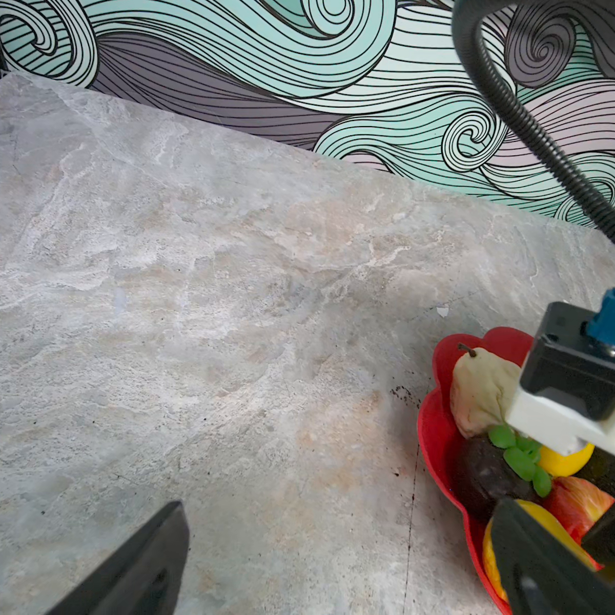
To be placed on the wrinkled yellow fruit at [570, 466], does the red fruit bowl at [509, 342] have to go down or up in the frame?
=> down
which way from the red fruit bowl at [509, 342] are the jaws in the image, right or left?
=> left
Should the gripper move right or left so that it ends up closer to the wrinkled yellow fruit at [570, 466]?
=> right
